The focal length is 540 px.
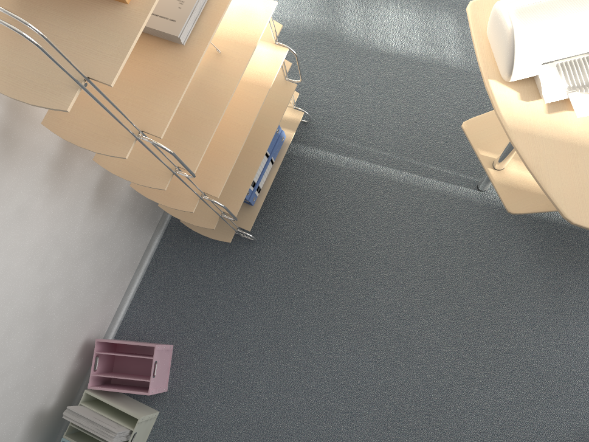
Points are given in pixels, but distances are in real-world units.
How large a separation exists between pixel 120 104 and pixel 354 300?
1288 millimetres

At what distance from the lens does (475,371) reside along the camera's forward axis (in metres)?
2.07

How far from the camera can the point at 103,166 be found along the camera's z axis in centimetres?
147

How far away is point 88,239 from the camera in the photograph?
185 centimetres

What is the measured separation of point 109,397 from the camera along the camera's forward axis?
207 cm

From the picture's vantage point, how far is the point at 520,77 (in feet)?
4.94

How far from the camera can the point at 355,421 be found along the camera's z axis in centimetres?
208

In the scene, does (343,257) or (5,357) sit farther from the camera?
(343,257)

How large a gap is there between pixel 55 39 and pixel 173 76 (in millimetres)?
288

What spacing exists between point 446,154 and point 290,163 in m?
0.66

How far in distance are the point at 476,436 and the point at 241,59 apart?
1.58 metres

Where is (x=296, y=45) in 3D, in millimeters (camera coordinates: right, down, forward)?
(8, -805, 2474)

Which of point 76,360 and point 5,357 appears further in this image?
point 76,360

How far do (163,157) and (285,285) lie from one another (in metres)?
0.94

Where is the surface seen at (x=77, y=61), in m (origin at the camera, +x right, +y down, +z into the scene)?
(-0.40, -0.29, 0.98)

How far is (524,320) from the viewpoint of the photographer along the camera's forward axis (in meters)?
2.09

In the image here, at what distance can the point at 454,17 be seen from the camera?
2.41 m

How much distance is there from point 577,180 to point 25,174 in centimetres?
149

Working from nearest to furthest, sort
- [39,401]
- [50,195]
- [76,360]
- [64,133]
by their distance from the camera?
[64,133], [50,195], [39,401], [76,360]

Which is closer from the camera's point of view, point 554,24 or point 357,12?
point 554,24

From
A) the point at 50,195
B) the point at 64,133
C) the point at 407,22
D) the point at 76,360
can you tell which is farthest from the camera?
the point at 407,22

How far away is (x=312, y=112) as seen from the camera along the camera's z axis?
7.84 ft

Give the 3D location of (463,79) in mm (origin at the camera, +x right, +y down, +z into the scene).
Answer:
(733, -615, 2341)
